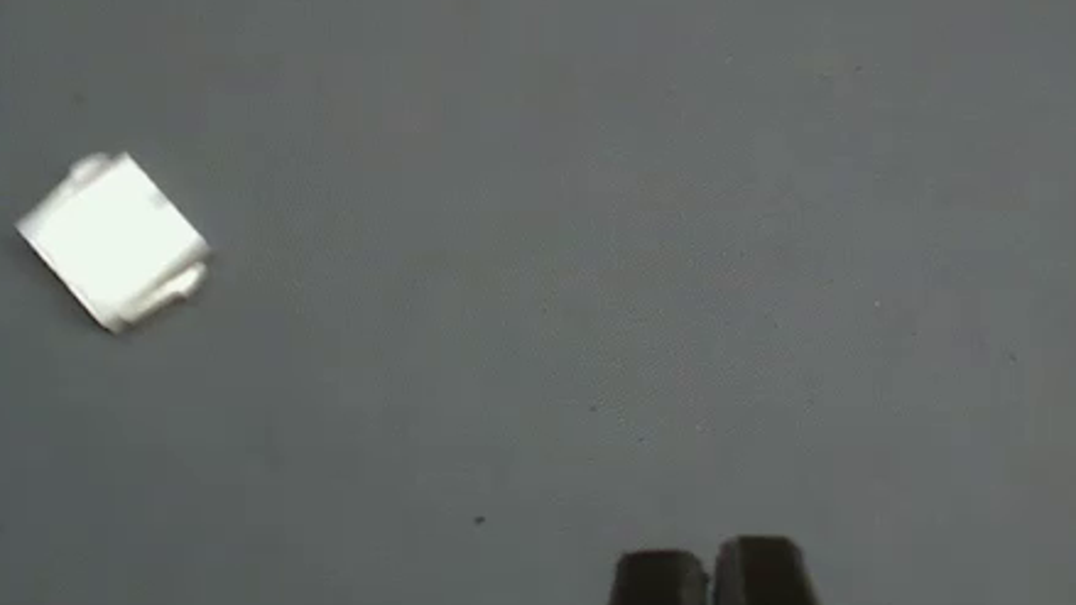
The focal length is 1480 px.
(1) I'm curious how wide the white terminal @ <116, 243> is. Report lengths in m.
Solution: 0.031 m
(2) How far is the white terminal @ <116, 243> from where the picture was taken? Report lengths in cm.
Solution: 28.1 cm
